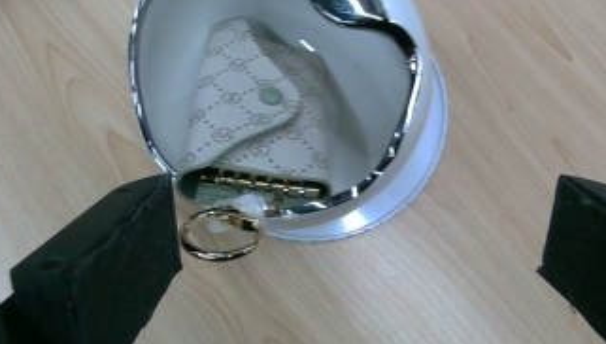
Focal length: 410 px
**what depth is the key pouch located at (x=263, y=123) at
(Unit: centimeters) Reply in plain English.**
The estimated depth of the key pouch located at (x=263, y=123) from the camera is 17.3 cm.

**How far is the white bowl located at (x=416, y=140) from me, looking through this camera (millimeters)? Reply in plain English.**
From the viewpoint of this photo, the white bowl located at (x=416, y=140) is 168 mm away.

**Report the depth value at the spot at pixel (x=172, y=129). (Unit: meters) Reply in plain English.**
Along the camera's viewing axis, the spot at pixel (x=172, y=129) is 0.196 m out.

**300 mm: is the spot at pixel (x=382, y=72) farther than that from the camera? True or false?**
False.

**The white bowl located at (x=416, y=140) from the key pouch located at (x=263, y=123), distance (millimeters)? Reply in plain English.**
A string stretched from the white bowl located at (x=416, y=140) to the key pouch located at (x=263, y=123) would measure 64 mm.

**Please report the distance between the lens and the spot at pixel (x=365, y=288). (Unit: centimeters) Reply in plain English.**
Relative to the camera, the spot at pixel (x=365, y=288) sits at a depth of 24.0 cm.

